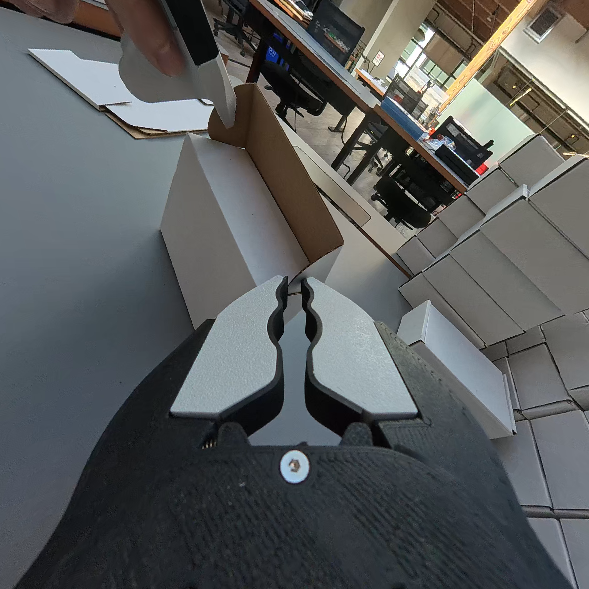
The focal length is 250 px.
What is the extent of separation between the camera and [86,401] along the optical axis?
0.508 feet

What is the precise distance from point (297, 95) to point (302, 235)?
2452 millimetres

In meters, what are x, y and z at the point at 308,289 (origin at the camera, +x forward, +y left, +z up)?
(0.115, -0.006, 0.002)

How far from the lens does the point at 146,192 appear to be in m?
0.275

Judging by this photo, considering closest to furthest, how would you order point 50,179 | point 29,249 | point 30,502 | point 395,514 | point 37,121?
point 395,514, point 30,502, point 29,249, point 50,179, point 37,121

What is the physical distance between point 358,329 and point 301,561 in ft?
0.209

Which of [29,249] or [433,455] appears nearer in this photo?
[433,455]

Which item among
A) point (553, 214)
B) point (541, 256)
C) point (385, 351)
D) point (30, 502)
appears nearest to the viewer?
point (385, 351)

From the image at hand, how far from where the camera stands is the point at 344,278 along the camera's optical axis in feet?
1.281

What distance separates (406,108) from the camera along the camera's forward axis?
3.191m

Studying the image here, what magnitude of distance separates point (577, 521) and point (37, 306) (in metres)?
0.487

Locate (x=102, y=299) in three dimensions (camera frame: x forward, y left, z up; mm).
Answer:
(192, 149, -4)

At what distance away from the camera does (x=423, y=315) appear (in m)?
0.348

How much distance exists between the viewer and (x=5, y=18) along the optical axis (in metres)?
0.313

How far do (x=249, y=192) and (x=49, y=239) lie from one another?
0.542ft

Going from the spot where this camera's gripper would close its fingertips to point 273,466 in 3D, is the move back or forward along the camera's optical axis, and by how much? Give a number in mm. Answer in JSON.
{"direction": "back", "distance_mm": 95}

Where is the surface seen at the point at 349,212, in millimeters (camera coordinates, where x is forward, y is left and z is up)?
(553, -123, 184)

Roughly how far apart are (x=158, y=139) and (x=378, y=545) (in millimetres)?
441

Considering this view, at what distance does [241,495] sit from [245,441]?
0.012 m

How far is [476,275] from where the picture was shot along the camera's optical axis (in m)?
0.367

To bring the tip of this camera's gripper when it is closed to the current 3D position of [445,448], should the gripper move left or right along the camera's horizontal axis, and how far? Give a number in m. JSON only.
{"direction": "right", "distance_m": 0.034}

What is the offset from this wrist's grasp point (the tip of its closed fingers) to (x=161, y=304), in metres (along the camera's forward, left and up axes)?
(0.069, 0.116, -0.017)

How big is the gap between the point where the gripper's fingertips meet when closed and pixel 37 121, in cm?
33.0

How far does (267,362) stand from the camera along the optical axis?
0.255 ft

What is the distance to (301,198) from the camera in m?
0.166

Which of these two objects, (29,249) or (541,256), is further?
(541,256)

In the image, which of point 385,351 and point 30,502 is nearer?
point 385,351
